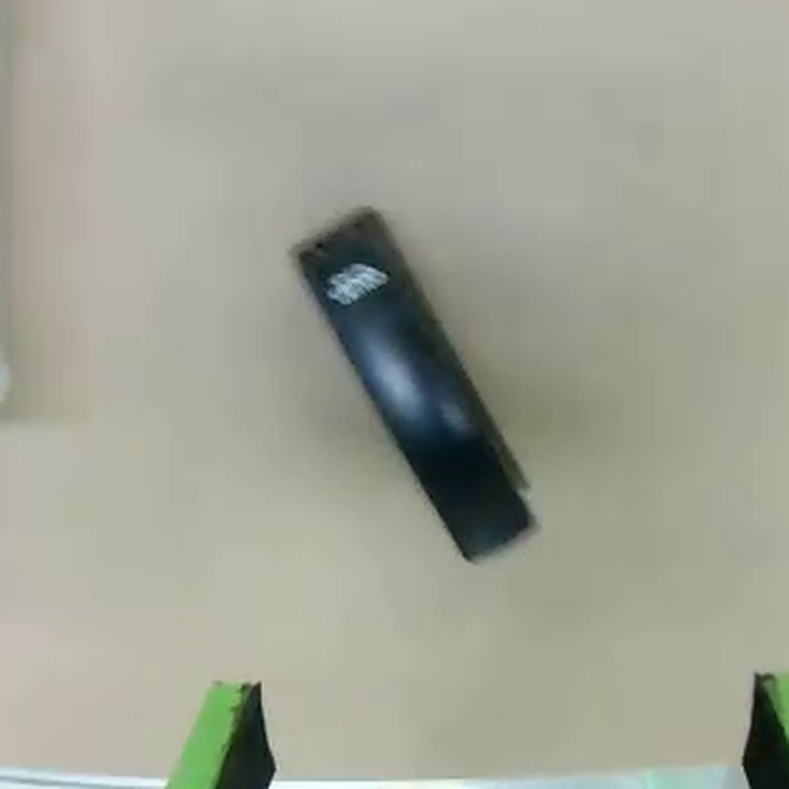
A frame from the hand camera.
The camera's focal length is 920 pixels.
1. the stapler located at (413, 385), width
3.0 cm
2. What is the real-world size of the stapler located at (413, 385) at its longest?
11.4 cm
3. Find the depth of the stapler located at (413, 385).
27.4 cm
